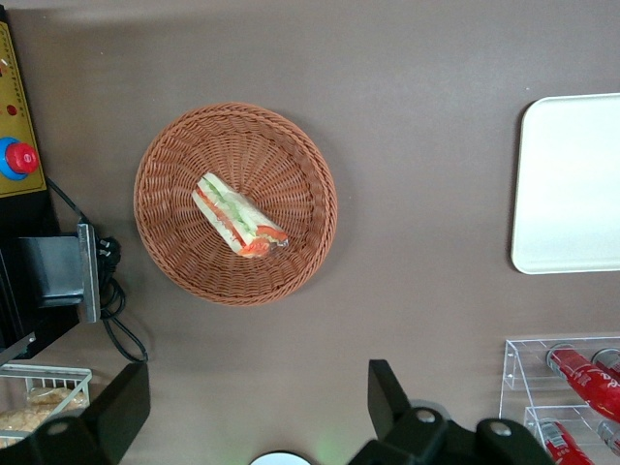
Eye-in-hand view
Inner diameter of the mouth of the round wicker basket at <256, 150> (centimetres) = 27cm
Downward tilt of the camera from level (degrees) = 76 degrees
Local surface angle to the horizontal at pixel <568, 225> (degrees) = 1 degree
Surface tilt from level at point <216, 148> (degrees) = 2 degrees
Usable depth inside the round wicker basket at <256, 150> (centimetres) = 4cm
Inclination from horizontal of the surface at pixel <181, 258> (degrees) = 52 degrees
